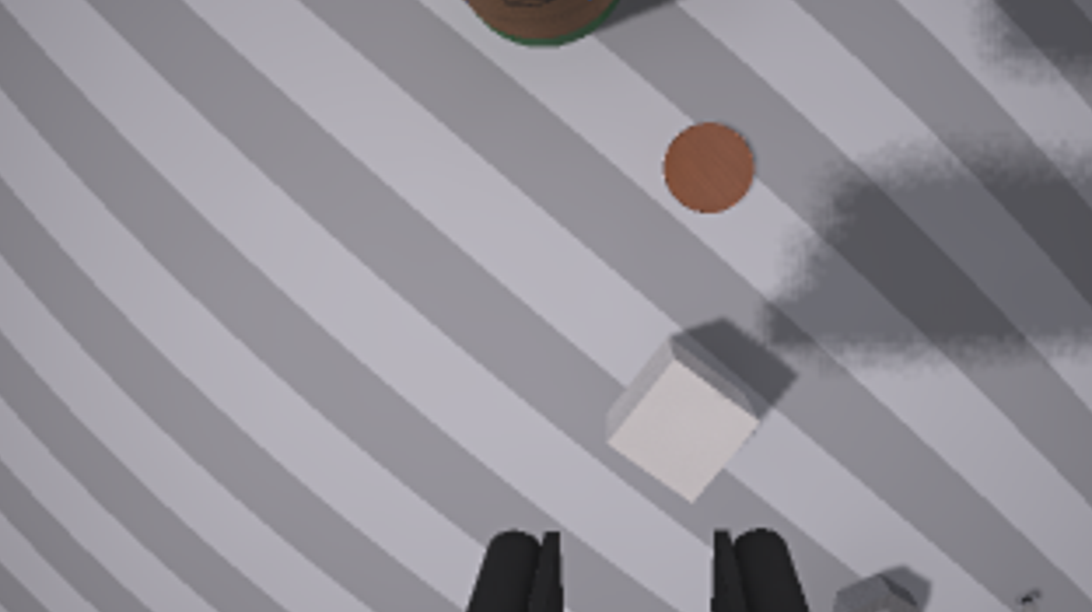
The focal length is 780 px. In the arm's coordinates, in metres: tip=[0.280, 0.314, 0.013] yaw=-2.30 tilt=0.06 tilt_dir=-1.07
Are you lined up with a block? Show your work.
Block: pixel (680, 421)
Going straight down, the gripper lands at: (629, 422)
Gap right in the image ≈ 0.013 m
Gap up in the image ≈ 0.001 m
Image right, in the arm's axes = (cos(yaw), sin(yaw)) = (cos(-2.30), sin(-2.30)) = (-0.666, -0.746)
Image up, in the arm's axes = (-sin(yaw), cos(yaw)) = (0.746, -0.666)
Move = gap right × image right + gap up × image up = 0.013 × (-0.666, -0.746) + 0.001 × (0.746, -0.666) = (-0.008, -0.010) m
Target = tip + move = (0.280, 0.314) + (-0.008, -0.010) = (0.272, 0.304) m
Length of the move = √((-0.008)² + (-0.010)²) = 0.013 m
Lined up (within 0.02 m)? 0.013 < 0.02, so yes
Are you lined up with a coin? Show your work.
Coin: pixel (708, 169)
Going straight down, the gripper lands at: (629, 422)
Gap right in the image ≈ 0.023 m
Gap up in the image ≈ 0.063 m
Image right, in the arm's axes = (cos(yaw), sin(yaw)) = (cos(-2.30), sin(-2.30)) = (-0.666, -0.746)
Image up, in the arm's axes = (-sin(yaw), cos(yaw)) = (0.746, -0.666)
Move = gap right × image right + gap up × image up = 0.023 × (-0.666, -0.746) + 0.063 × (0.746, -0.666) = (0.032, -0.059) m
Target = tip + move = (0.280, 0.314) + (0.032, -0.059) = (0.312, 0.255) m
Length of the move = √(0.032² + (-0.059)²) = 0.067 m
Lined up (within 0.02 m)? 0.067 ≥ 0.02, so no
